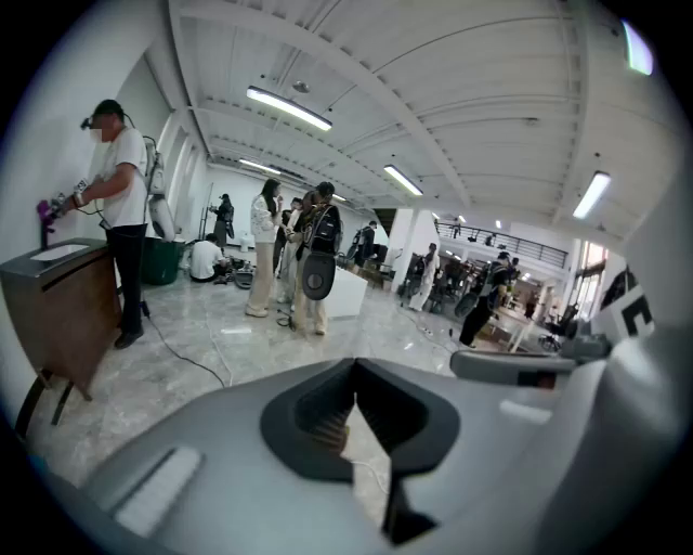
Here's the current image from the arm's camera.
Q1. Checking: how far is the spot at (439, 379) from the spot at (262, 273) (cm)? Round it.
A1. 165

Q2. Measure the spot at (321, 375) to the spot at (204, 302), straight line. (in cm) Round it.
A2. 199

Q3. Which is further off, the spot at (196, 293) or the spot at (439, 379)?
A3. spot at (196, 293)

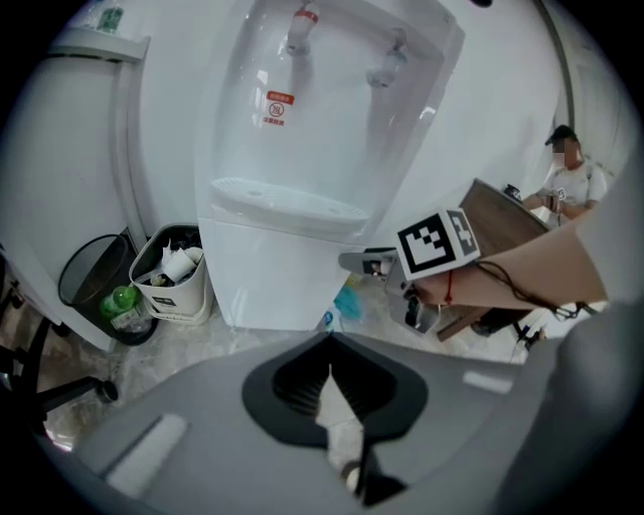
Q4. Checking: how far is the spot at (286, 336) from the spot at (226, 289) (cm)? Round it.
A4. 27

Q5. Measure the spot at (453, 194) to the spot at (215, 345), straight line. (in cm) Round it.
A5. 110

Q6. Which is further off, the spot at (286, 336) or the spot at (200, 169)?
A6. spot at (286, 336)

